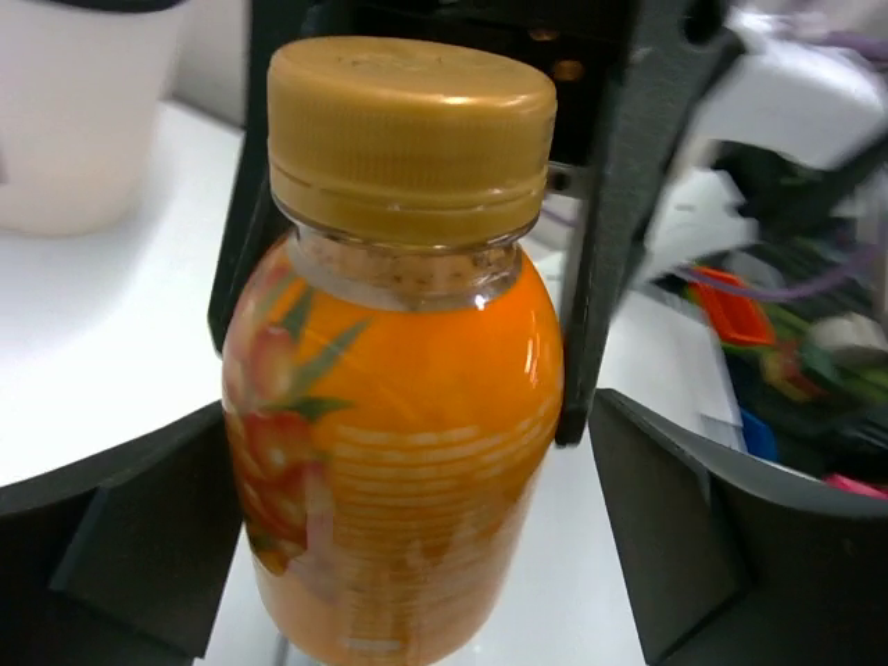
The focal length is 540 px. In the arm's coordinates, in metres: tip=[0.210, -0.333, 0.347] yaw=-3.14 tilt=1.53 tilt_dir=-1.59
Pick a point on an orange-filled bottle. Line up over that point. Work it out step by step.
Orange-filled bottle: at (393, 353)
Spot straight below the gripper: (209, 609)
Error right in the picture: about -0.032 m (measured in the arm's xy plane; from this camera angle, the point appears right of the landing spot)
Error up in the picture: about -0.027 m (measured in the arm's xy plane; from this camera angle, the point appears above the landing spot)
Picture right, in the arm's axes = (cos(yaw), sin(yaw)) = (cos(-3.14), sin(-3.14)) = (-1.000, -0.002)
Picture up, in the arm's axes = (-sin(yaw), cos(yaw)) = (0.002, -1.000)
Move = error right * picture right + error up * picture up = -0.032 * (-1.000, -0.002) + (-0.027) * (0.002, -1.000) = (0.032, 0.027) m
New position = tip + move = (0.210, -0.333) + (0.032, 0.027) = (0.242, -0.306) m
Distance to move = sqrt(0.032^2 + 0.027^2) = 0.042 m
Lined up to begin with (within 0.02 m)? 0.042 >= 0.02, so no
